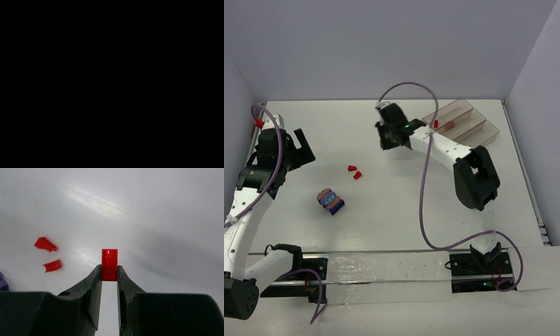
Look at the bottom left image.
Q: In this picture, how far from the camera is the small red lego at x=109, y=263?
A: Around 0.15 meters.
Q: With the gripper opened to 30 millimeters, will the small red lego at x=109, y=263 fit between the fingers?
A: yes
